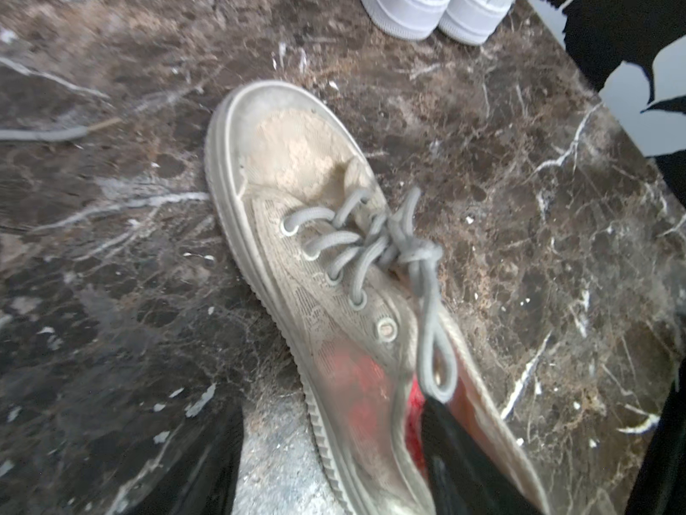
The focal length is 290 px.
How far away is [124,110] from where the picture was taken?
173 millimetres

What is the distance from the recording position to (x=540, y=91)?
349 millimetres

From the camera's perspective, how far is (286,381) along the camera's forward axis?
169 mm

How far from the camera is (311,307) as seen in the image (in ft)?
0.412

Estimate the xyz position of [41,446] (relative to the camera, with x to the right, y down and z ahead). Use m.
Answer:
(-0.136, 0.080, 0.125)

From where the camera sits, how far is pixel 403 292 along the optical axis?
11.4 centimetres

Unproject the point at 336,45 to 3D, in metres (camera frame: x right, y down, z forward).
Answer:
(-0.006, -0.176, 0.252)

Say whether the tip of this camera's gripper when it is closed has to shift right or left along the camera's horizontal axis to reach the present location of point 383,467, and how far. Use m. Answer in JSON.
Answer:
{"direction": "right", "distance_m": 0.020}

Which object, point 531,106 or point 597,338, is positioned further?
point 531,106

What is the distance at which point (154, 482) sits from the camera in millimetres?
136

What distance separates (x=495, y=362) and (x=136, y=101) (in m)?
0.303

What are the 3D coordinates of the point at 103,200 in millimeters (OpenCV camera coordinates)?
(-137, -31, 157)

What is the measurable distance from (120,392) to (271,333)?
3.06 inches

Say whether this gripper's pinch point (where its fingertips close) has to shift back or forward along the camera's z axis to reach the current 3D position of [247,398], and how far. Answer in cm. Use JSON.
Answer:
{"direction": "forward", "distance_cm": 6.3}

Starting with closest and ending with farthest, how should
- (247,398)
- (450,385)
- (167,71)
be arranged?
1. (450,385)
2. (247,398)
3. (167,71)

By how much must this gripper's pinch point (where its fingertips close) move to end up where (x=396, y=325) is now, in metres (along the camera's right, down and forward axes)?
(0.025, -0.024, 0.013)

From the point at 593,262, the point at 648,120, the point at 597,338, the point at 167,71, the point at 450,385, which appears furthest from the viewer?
the point at 648,120

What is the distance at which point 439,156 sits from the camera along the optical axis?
262mm

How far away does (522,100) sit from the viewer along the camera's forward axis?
33.1cm

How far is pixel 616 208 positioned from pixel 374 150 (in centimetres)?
29.9

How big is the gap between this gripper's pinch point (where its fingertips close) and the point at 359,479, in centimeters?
4.3

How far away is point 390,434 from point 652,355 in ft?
1.089

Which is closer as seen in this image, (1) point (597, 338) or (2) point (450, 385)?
(2) point (450, 385)

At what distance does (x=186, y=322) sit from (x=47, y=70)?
0.167 meters

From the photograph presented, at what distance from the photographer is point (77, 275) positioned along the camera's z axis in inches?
5.68

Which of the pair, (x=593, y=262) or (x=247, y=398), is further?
(x=593, y=262)

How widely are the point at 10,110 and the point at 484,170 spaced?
34.4 cm
